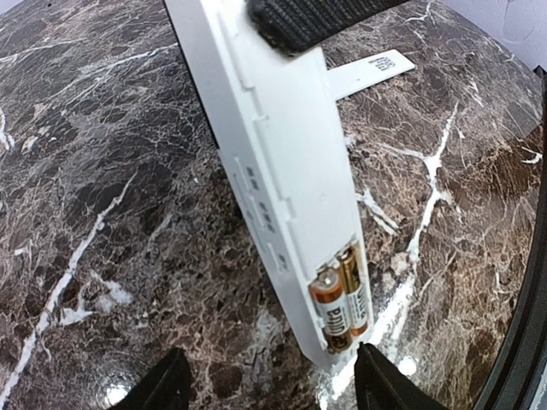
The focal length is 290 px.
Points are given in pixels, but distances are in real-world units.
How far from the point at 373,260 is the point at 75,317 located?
160 millimetres

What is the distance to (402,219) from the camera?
16.3 cm

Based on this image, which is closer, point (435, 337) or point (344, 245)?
point (344, 245)

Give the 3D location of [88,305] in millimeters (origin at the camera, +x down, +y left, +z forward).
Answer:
(50, 90, 123)

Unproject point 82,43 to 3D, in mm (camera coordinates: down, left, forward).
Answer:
(-156, 177, 214)

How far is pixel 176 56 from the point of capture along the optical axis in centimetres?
20.8

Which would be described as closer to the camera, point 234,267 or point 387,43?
point 234,267

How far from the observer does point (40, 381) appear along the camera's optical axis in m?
0.10

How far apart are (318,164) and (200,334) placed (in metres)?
0.10

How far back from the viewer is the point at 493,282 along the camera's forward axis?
0.15 metres

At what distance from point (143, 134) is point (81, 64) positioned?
0.383 ft

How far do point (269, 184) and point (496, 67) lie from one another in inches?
16.90

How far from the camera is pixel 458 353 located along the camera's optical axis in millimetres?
129

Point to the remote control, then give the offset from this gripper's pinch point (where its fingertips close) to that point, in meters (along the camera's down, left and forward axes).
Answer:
[282,171], offset (-0.062, -0.001, -0.025)

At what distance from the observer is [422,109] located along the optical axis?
0.692ft

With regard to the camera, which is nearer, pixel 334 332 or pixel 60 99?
pixel 334 332

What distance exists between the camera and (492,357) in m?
0.13

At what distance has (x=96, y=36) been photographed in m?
0.22
